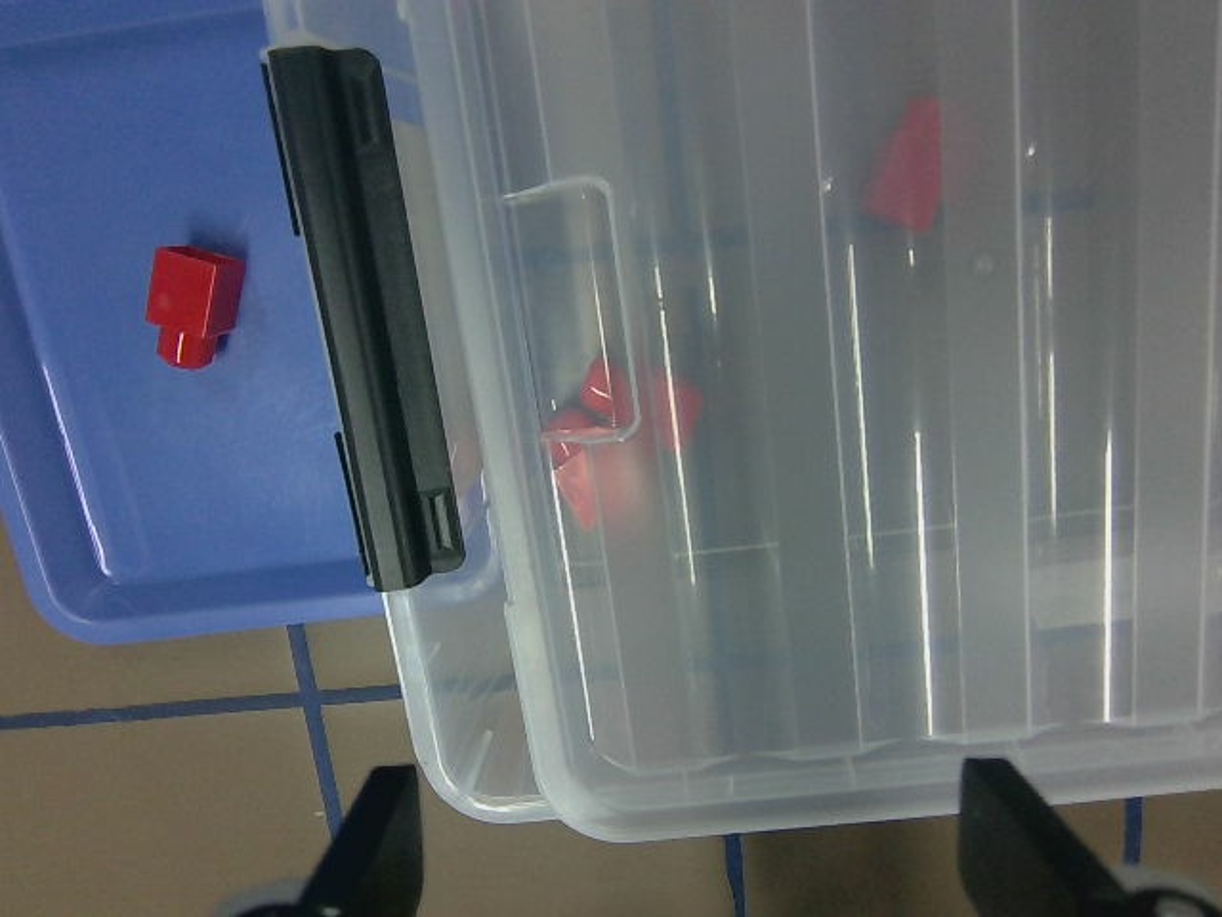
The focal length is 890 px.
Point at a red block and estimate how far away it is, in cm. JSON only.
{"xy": [197, 285], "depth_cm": 42.2}
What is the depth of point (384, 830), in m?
0.125
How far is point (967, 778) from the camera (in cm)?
14.2
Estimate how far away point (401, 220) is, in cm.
28.6
